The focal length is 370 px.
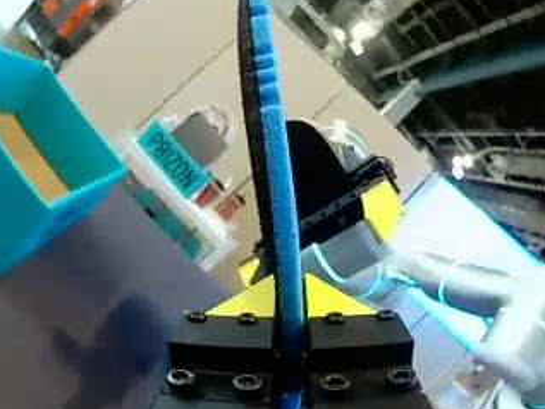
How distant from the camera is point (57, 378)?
1.114ft

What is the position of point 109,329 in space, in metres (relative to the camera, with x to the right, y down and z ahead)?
(-0.253, 0.203, 0.506)

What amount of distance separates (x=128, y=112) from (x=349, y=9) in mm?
5299

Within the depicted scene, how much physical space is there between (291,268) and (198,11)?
2605 millimetres

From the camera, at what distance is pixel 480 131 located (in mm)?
5749

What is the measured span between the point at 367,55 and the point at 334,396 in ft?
24.675

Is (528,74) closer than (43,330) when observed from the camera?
No

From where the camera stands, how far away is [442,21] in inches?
184.68

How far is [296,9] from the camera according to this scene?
6908mm

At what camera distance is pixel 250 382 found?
77 millimetres

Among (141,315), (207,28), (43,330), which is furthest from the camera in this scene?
(207,28)

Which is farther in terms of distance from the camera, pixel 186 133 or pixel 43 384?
pixel 186 133

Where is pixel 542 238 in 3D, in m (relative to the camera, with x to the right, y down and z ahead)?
(5.179, 0.914, 5.668)

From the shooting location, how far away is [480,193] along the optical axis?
21.877 ft

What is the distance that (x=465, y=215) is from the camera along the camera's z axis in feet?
6.348

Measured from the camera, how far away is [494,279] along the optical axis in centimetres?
52.2

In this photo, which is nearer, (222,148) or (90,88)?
(222,148)

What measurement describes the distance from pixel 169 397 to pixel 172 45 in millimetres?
2577

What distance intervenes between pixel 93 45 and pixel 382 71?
580.8 centimetres

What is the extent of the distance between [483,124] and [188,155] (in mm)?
5809

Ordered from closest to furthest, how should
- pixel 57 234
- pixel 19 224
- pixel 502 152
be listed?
pixel 19 224 < pixel 57 234 < pixel 502 152

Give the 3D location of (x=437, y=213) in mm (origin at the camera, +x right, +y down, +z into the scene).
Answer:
(962, 83, 1989)

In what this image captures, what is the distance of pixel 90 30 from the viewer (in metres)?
3.396
